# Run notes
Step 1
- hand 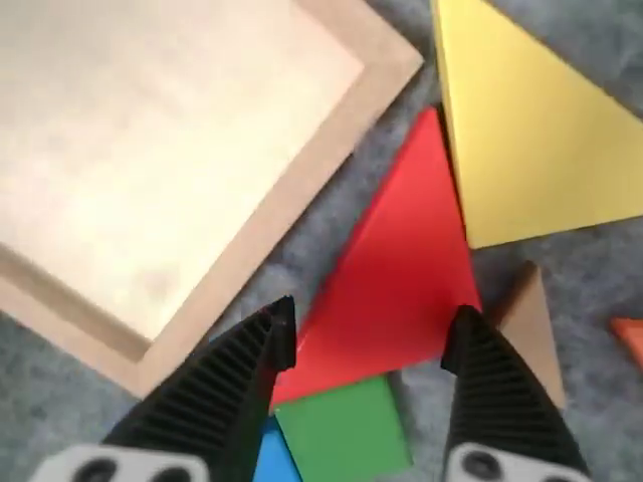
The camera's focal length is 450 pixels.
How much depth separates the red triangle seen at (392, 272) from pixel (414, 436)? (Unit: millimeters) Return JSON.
{"value_mm": 26}
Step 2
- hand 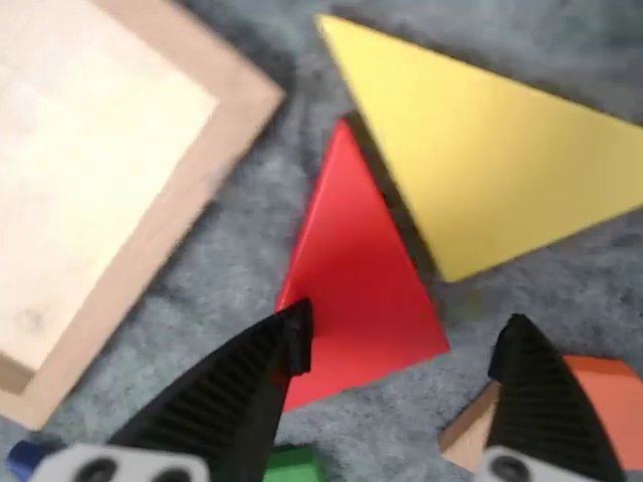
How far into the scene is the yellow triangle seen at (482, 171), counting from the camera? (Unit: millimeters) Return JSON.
{"value_mm": 102}
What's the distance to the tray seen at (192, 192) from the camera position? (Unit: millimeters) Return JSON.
{"value_mm": 102}
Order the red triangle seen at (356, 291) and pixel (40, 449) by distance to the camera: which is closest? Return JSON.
{"value": "red triangle seen at (356, 291)"}
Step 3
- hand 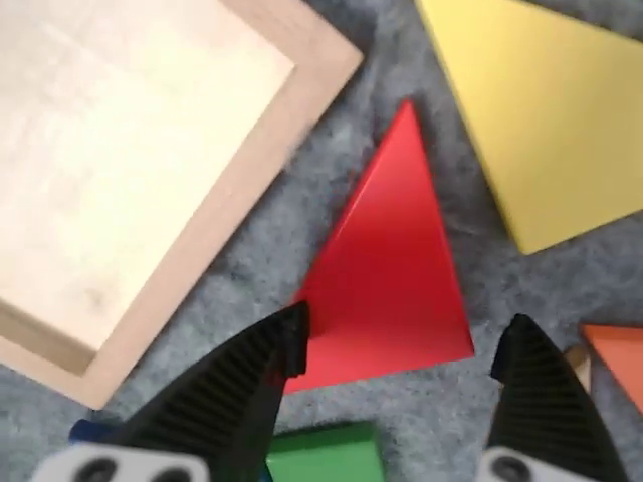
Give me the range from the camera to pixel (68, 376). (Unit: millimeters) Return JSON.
{"value_mm": 125}
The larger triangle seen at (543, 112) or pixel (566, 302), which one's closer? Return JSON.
{"value": "larger triangle seen at (543, 112)"}
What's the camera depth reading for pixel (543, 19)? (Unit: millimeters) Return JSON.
{"value_mm": 85}
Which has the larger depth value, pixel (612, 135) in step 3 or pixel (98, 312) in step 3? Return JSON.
{"value": "pixel (98, 312) in step 3"}
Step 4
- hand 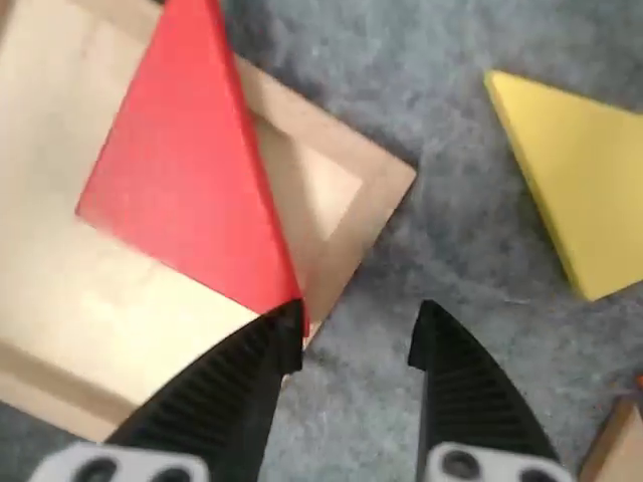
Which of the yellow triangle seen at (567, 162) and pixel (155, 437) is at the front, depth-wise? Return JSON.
{"value": "pixel (155, 437)"}
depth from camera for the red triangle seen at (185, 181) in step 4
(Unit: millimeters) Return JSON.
{"value_mm": 116}
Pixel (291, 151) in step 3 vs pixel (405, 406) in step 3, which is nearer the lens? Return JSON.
{"value": "pixel (291, 151) in step 3"}
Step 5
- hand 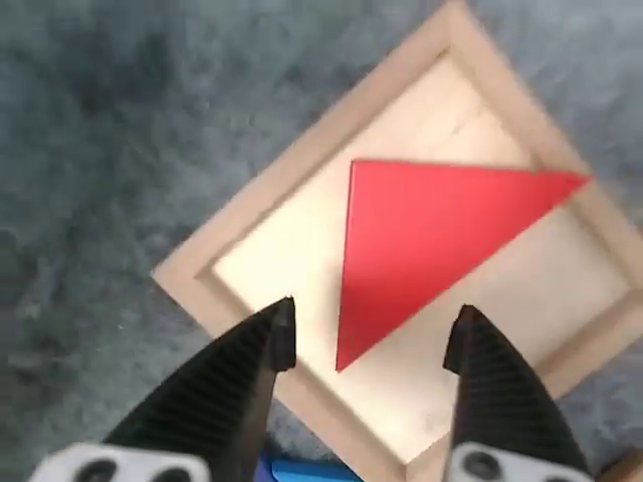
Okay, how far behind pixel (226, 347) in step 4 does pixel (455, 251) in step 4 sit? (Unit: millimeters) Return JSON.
{"value_mm": 30}
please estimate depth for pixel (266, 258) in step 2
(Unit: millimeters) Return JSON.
{"value_mm": 120}
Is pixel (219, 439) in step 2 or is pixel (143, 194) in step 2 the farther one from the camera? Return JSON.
{"value": "pixel (143, 194) in step 2"}
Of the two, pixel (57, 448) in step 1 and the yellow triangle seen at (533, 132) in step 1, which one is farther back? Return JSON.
{"value": "pixel (57, 448) in step 1"}
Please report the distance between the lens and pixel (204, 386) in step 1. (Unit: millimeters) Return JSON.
{"value_mm": 89}
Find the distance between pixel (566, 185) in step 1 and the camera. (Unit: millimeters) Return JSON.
{"value_mm": 115}
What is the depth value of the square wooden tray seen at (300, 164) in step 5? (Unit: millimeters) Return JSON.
{"value_mm": 135}
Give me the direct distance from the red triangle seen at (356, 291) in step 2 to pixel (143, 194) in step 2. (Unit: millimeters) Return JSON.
{"value_mm": 58}
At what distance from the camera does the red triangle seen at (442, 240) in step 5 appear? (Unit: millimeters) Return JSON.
{"value_mm": 142}
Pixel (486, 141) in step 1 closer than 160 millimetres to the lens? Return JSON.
{"value": true}
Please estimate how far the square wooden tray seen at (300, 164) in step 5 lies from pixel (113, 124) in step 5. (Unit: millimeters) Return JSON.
{"value_mm": 60}
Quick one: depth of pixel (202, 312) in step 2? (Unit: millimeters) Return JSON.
{"value_mm": 126}
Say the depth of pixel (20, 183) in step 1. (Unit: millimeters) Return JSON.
{"value_mm": 124}
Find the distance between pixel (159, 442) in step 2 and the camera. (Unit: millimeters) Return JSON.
{"value_mm": 76}
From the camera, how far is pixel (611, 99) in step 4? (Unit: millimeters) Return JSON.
{"value_mm": 119}
